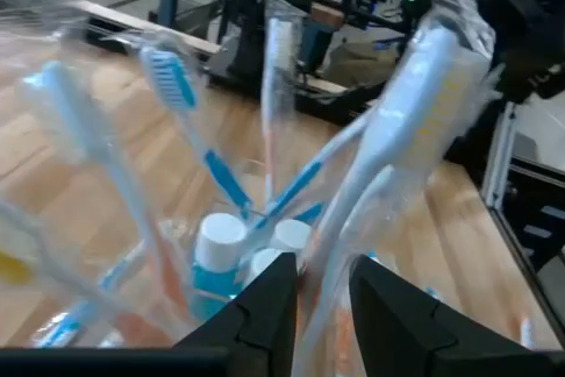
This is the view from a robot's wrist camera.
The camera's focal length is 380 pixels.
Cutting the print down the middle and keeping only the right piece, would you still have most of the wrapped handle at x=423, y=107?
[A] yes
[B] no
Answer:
[A] yes
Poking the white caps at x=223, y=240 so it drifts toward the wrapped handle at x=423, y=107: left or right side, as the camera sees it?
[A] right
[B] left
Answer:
[B] left
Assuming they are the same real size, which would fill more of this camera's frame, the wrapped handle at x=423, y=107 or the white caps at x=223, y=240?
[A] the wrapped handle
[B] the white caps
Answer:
[A] the wrapped handle
